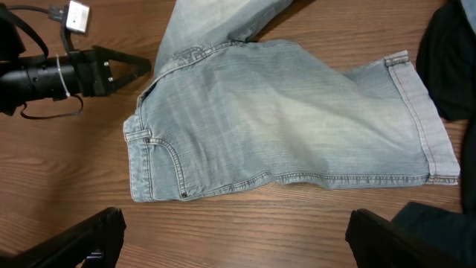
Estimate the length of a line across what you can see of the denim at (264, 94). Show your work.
Actual size ≈ 43.9 cm
Edges: (137, 103), (423, 85)
Size in the image = sqrt((423 - 137)^2 + (103 - 85)^2) = 287 px
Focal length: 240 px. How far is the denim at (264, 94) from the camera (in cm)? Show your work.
Depth = focal length * actual size / size in the image = 240 * 43.9 / 287 = 36.7 cm
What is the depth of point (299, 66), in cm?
36.6
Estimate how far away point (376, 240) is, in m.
0.077
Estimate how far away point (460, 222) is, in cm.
29.0
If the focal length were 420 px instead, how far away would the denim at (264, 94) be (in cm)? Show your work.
Depth = focal length * actual size / size in the image = 420 * 43.9 / 287 = 64.2 cm
